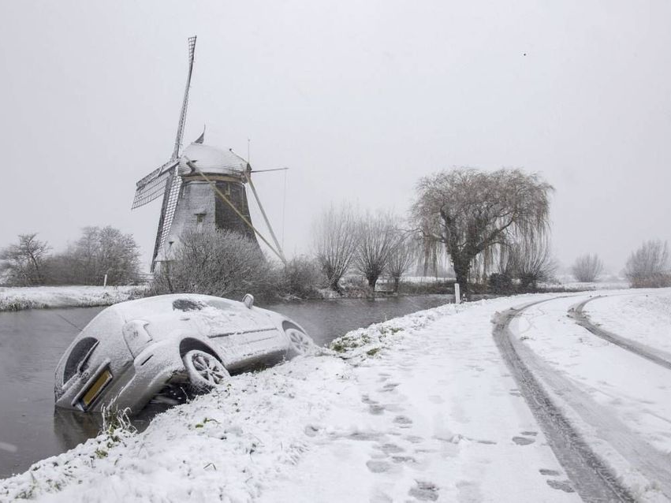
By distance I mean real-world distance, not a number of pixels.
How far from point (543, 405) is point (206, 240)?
1938 centimetres

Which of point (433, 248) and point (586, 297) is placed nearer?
point (586, 297)

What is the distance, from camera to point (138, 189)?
34.3 m

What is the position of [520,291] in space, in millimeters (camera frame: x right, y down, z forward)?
(12834, 2764, 33269)

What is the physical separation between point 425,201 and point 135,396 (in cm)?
2541

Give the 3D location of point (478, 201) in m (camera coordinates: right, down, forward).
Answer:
(8.43, -2.96, 28.32)

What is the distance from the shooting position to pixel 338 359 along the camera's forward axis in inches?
275

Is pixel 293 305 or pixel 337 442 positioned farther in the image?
pixel 293 305

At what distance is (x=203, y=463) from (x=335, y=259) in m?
32.2

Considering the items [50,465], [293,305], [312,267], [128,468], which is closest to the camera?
[128,468]

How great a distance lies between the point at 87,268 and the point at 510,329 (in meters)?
37.0

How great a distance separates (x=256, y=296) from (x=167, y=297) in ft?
59.9

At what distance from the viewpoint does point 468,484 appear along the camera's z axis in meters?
2.75

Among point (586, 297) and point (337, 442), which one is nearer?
point (337, 442)

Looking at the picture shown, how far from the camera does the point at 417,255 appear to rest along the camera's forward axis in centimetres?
2947

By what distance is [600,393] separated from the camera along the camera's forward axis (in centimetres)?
474

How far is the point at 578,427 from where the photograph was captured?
12.2 ft

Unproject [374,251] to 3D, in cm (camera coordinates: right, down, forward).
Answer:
(291, -3, 3532)

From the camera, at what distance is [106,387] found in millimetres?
5613

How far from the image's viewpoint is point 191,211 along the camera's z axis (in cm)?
2909

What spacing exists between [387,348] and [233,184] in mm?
24011

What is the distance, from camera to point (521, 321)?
12.2 meters

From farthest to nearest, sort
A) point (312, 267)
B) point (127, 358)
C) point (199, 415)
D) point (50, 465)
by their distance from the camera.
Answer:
point (312, 267) > point (127, 358) > point (199, 415) > point (50, 465)
